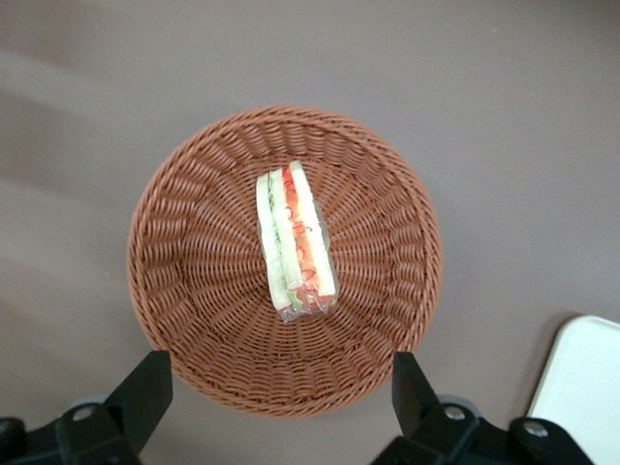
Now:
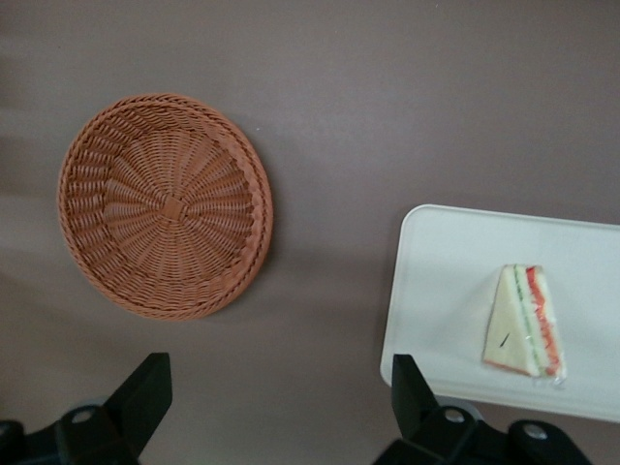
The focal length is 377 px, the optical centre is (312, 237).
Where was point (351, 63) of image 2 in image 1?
[544, 134]
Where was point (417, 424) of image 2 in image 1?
on the gripper
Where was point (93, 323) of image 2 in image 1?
hidden
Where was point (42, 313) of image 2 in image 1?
[40, 362]
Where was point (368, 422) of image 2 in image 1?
out of view
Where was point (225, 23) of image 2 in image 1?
[408, 45]
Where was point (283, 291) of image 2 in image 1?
hidden
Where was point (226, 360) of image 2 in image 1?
out of view
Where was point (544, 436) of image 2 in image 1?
on the gripper
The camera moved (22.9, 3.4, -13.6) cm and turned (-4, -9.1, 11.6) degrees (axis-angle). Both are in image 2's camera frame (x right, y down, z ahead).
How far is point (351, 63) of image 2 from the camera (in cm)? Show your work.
Same point in image 1: (544, 134)
Lens distortion: small
With the camera's turn undone = (544, 134) rotated by (4, 9.1, -11.6) degrees = (611, 33)
Disparity in x = 611 - 351 = 260 px
Pixels from centre = 611 - 312 = 299 px
Depth = (focal length * move right - pixels from centre * move ahead) / disparity = (377 * 22.9 - 299 * (-13.6)) / 260 = (8633.3 - (-4066.4)) / 260 = 12699.7 / 260 = 48.8 cm
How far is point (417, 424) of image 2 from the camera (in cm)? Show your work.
Same point in image 1: it moves with the camera, so can't triangulate
Depth ~ 11.3 cm
